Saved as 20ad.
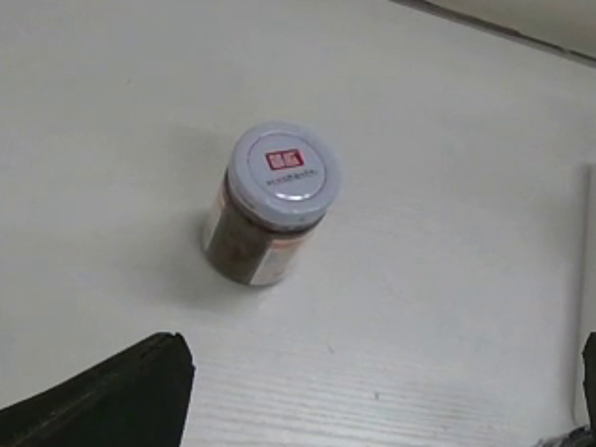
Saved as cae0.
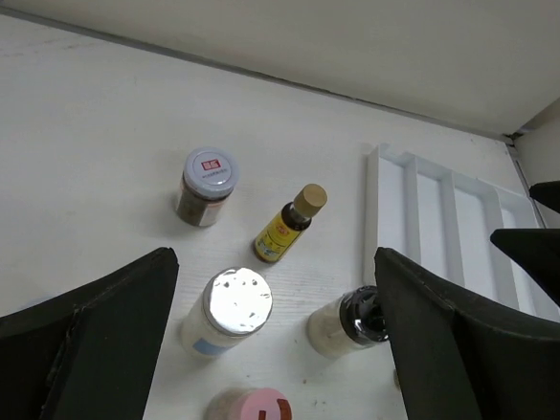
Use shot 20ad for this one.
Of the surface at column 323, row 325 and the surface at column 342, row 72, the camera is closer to the surface at column 323, row 325.
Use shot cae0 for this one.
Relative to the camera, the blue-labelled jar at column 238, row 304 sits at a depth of 30.5 centimetres.
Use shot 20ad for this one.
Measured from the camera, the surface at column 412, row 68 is 61.7 centimetres away.
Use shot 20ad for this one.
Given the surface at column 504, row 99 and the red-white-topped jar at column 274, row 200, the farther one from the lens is the surface at column 504, row 99.
